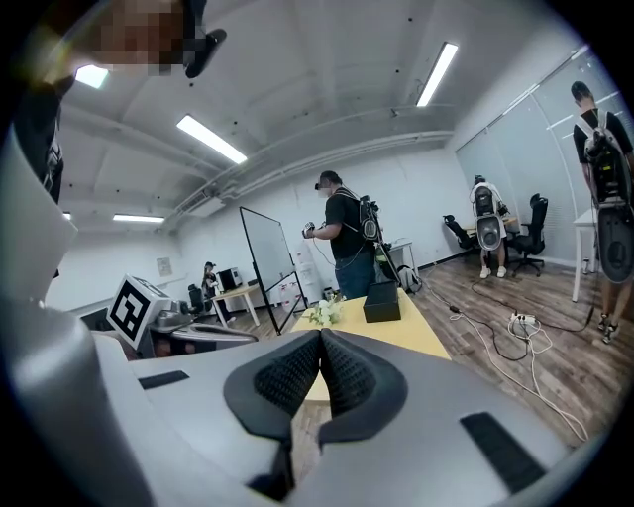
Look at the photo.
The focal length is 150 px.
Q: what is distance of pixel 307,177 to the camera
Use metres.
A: 3.37 metres
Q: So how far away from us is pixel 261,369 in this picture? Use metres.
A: 0.06 metres
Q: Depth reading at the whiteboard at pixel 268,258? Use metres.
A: 1.84 metres
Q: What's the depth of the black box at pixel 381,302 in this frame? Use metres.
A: 0.59 metres
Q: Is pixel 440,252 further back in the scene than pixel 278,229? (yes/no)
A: yes
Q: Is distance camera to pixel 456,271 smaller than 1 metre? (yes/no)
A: no
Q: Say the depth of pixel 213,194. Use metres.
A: 3.20 metres
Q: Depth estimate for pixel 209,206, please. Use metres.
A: 3.41 metres
